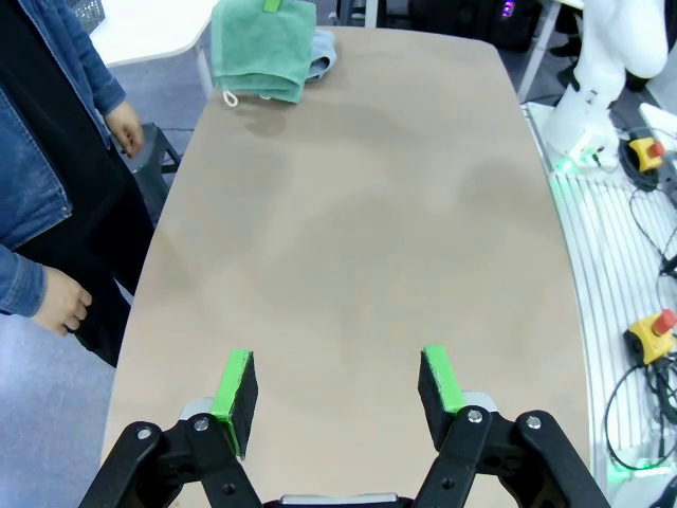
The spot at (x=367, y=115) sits 621mm from the camera.
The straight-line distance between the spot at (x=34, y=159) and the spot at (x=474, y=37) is 1883mm.
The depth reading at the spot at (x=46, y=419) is 1153mm.
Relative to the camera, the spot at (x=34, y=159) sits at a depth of 376mm.
